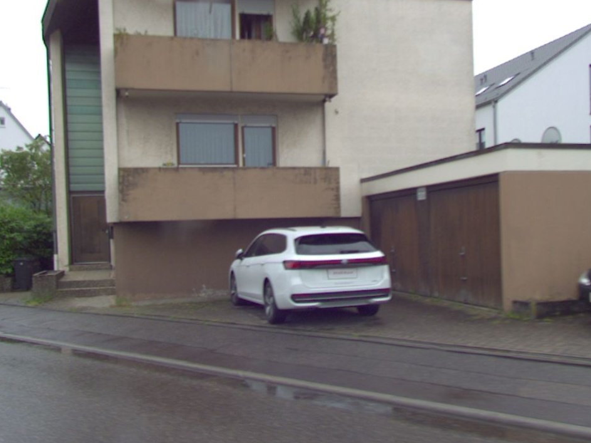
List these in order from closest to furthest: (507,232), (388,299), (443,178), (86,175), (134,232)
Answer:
(388,299)
(507,232)
(443,178)
(134,232)
(86,175)

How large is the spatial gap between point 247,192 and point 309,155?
7.31ft

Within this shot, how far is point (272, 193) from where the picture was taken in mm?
13624

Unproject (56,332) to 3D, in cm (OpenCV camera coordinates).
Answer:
(-422, 190, 1088)

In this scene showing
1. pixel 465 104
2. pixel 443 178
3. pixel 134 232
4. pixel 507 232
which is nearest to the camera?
pixel 507 232

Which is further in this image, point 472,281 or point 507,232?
point 472,281

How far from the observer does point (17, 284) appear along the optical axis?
1854 centimetres

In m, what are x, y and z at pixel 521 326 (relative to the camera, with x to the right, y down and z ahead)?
(3.38, 1.52, 9.44)

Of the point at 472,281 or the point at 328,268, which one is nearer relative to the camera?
the point at 328,268

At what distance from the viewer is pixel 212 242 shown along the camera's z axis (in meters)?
14.3

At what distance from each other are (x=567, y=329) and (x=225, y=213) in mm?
7324

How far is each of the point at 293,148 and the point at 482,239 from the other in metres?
5.73

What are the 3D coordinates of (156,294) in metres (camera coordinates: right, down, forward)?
(-3.11, 1.60, 13.92)

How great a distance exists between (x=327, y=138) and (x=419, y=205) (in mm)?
3348

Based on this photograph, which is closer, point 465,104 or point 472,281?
point 472,281

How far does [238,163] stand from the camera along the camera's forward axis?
574 inches

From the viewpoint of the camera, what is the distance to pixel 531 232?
966cm

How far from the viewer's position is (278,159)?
1484cm

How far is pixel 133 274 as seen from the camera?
45.3 feet

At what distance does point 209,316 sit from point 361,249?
11.1ft

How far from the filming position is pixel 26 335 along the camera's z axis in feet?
35.4

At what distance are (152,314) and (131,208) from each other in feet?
7.60

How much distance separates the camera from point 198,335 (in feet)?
31.1
